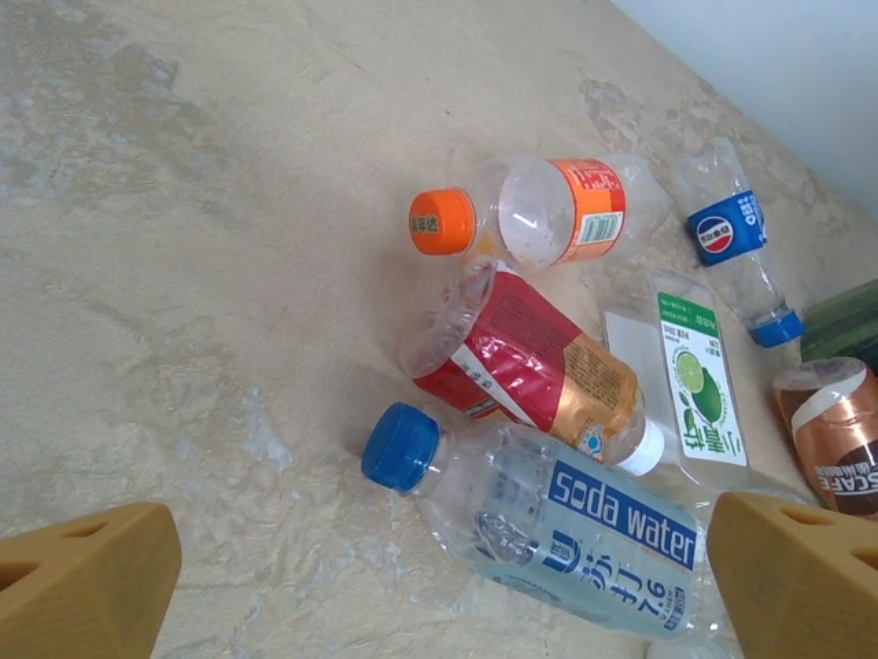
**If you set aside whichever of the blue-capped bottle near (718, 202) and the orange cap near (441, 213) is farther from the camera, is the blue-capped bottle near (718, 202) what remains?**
no

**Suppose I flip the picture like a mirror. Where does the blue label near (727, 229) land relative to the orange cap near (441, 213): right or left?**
left

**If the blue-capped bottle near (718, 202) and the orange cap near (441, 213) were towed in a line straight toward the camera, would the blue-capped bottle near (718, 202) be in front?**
no

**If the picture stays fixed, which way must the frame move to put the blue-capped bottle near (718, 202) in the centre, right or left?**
right

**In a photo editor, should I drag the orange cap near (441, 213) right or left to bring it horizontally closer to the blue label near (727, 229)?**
right

